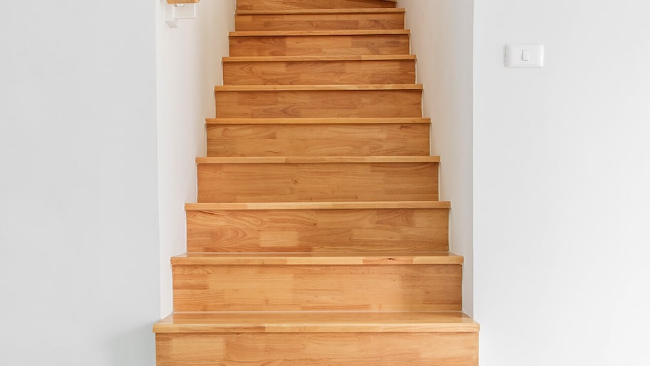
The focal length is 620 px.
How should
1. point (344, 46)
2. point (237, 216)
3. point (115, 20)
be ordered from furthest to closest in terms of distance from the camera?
point (344, 46), point (237, 216), point (115, 20)

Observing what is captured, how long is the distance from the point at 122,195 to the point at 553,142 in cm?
124

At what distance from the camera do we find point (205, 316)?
180cm

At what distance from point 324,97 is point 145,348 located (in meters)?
1.35

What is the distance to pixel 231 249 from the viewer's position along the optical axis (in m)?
2.06

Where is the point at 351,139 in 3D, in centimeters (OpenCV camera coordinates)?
(11, -17, 246)

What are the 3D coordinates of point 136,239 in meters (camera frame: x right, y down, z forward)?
(-0.53, 0.16, 1.74)

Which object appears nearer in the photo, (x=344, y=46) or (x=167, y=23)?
(x=167, y=23)

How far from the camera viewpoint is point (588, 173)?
1.78 m

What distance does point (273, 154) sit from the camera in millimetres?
2453

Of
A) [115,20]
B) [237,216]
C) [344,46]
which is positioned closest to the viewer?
[115,20]

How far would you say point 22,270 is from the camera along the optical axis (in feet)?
5.71

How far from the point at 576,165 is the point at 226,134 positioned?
1324mm

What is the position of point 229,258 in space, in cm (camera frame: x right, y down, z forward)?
(-29, 23, 187)

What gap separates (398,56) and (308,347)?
1601 mm

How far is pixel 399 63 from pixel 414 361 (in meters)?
1.57

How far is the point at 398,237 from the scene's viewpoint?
2.08m

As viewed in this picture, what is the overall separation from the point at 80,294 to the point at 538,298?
4.26 feet

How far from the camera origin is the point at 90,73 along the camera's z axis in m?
1.74

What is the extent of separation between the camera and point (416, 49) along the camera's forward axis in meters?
2.88

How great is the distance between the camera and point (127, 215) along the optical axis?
5.70 ft

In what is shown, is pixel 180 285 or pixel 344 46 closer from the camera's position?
pixel 180 285

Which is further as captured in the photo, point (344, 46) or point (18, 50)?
point (344, 46)
